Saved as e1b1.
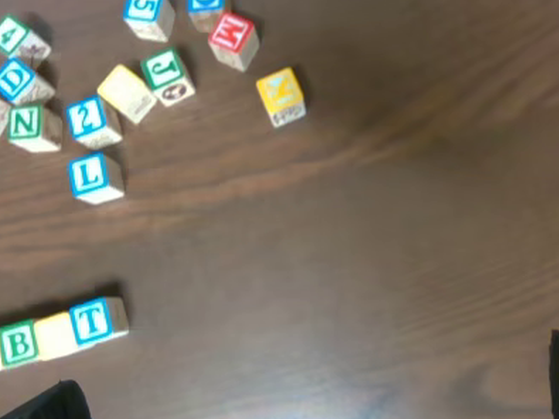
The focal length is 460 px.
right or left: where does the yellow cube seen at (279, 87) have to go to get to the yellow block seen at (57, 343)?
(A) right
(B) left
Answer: (B)
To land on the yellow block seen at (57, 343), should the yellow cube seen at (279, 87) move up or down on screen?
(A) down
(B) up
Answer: (A)
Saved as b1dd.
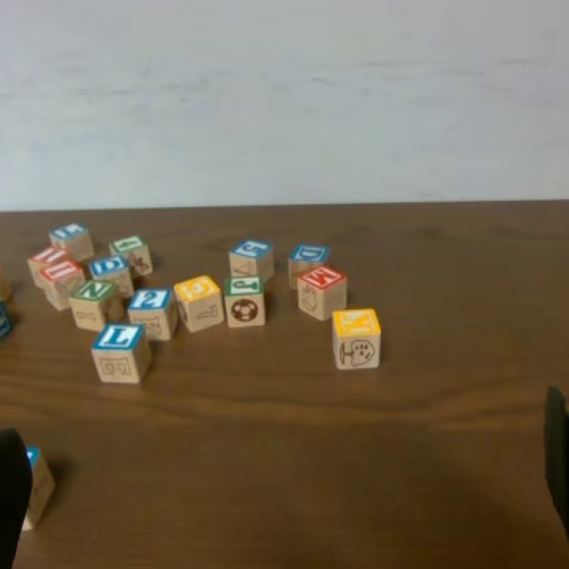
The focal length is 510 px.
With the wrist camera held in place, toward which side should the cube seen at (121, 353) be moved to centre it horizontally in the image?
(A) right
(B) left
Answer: (A)
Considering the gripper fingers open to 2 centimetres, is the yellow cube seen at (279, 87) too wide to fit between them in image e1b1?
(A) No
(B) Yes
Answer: (B)
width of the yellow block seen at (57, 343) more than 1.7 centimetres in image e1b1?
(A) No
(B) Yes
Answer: (B)
